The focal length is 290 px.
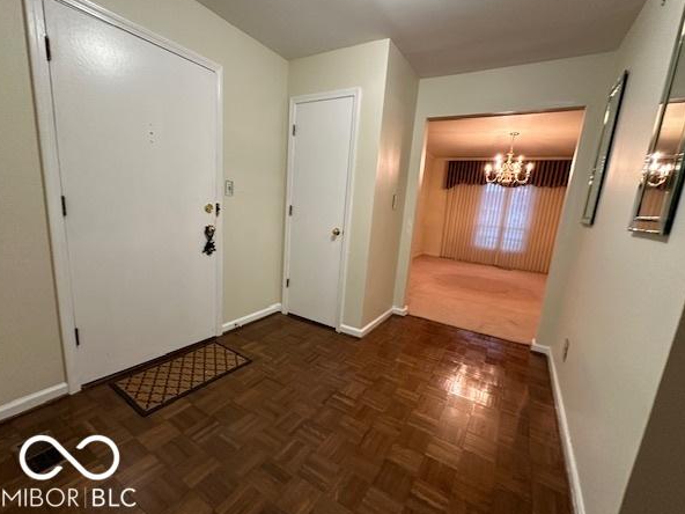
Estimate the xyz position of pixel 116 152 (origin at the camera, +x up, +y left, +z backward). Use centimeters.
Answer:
(60, 131, -164)

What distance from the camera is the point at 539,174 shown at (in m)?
6.10

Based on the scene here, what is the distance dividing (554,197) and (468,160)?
1.92 m

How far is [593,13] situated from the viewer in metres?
1.78

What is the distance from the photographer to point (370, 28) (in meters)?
2.08

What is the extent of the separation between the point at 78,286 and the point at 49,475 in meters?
0.90

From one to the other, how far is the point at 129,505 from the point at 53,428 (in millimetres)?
677

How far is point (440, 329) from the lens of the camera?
2992 mm

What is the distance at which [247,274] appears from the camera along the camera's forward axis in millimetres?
2626

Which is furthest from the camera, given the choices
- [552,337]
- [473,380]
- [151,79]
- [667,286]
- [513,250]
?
[513,250]

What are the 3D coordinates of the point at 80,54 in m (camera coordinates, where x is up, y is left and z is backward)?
(1.03, 1.34, -1.46)

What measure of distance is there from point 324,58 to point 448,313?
294cm

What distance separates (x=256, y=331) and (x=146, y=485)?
4.71ft

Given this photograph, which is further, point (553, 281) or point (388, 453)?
point (553, 281)

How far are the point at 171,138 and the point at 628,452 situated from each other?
2.60 meters

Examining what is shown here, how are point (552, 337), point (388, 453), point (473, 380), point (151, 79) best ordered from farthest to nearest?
point (552, 337) > point (473, 380) > point (151, 79) > point (388, 453)

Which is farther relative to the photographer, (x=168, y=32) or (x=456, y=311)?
(x=456, y=311)

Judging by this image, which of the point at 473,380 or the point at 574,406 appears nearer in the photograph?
the point at 574,406

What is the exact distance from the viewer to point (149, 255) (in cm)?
188

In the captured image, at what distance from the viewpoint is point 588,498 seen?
1117mm

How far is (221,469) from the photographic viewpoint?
1270mm

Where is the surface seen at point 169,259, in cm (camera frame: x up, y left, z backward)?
(-2, 122, -200)

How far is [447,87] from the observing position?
9.16ft
